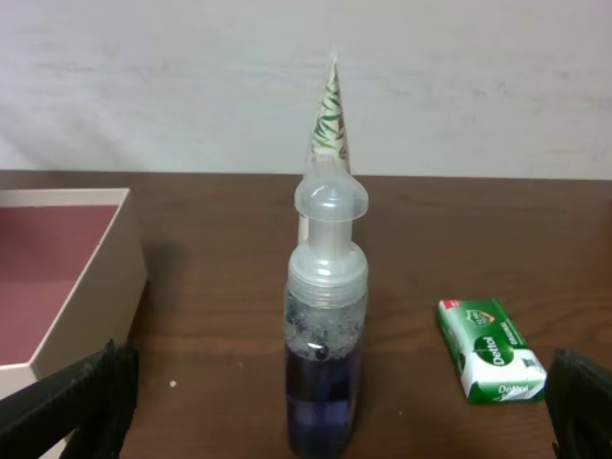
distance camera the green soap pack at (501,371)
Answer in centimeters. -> 28.1 cm
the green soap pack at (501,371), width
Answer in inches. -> 2.2 in
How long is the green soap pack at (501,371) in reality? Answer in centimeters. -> 8.4 cm
